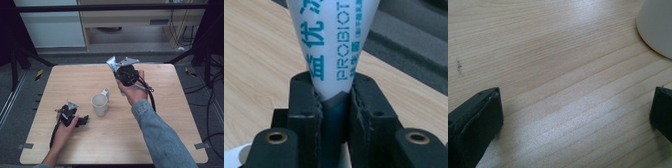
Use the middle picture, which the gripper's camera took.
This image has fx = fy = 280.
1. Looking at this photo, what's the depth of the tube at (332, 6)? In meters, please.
0.077
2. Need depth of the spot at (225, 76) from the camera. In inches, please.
14.6
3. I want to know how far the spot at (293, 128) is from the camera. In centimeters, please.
7.6
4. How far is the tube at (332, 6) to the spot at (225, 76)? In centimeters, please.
33.1
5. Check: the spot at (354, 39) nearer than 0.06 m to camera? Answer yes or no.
no
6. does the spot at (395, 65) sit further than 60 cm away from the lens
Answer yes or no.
yes
